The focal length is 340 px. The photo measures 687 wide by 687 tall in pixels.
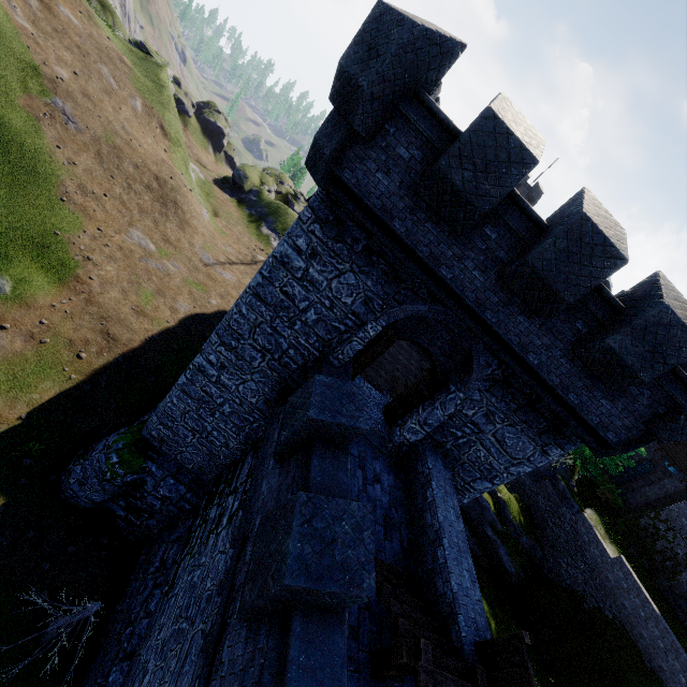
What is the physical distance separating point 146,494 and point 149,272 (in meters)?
14.8

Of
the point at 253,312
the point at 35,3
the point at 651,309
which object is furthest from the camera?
the point at 35,3

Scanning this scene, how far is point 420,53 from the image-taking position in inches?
239

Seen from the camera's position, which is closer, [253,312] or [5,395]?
[253,312]

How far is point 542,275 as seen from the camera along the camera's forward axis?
6902 millimetres

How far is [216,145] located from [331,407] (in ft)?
205

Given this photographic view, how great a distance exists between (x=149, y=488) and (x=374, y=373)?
32.1 ft

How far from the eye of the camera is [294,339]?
10062 mm

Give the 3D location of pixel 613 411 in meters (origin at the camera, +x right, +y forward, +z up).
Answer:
(6.53, 8.31, -1.65)

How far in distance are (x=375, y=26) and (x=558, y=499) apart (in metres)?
32.4

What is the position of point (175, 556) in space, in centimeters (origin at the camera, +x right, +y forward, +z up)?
(-599, 1224, -759)

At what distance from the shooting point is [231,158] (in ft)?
197

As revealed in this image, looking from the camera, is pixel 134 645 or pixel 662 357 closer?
pixel 662 357

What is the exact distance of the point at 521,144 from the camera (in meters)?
6.06

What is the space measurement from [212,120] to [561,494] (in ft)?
212

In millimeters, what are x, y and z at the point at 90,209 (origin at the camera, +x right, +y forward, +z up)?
(-16248, 22078, 8590)

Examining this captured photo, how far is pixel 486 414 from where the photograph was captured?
9.69 metres

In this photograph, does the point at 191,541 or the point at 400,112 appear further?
the point at 191,541

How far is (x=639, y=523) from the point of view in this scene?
2656 centimetres

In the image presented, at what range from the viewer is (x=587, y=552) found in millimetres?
24734

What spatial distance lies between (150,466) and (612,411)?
15.2m

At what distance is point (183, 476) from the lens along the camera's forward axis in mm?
13828

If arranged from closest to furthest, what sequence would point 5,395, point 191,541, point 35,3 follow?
1. point 191,541
2. point 5,395
3. point 35,3
